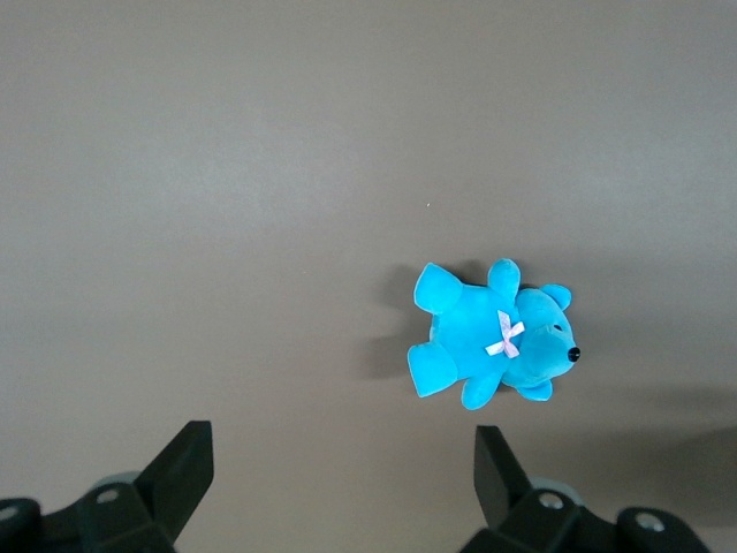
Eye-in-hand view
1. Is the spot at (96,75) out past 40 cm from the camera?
Yes
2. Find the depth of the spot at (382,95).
51 cm
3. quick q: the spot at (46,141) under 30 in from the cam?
Yes
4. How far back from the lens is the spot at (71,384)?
58 cm
